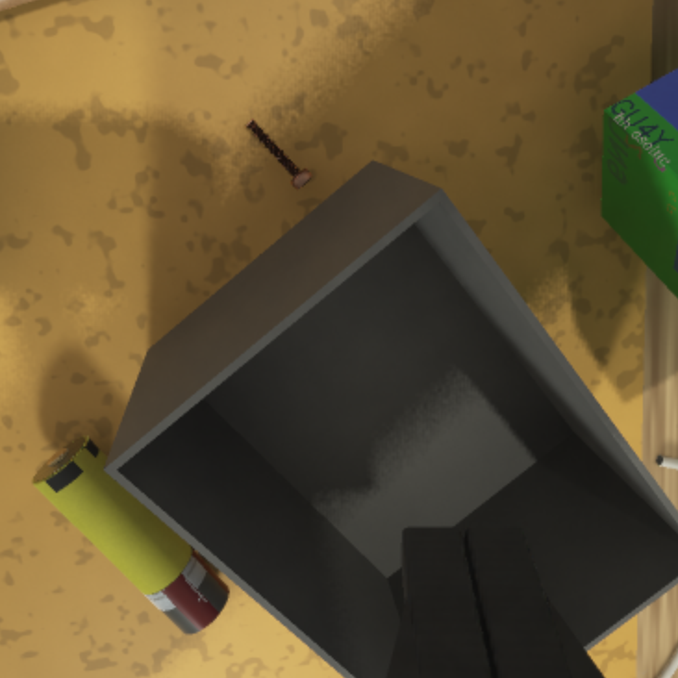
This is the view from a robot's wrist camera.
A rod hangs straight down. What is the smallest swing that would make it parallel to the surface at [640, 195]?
0 deg.
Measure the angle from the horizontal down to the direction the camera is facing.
70 deg.
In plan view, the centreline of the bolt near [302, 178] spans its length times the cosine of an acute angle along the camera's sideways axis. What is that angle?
48 deg.
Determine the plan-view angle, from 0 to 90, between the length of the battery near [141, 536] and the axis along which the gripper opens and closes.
57 deg.
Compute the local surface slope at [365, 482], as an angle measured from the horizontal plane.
0 deg.
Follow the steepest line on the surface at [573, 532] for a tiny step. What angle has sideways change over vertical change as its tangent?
0 deg.
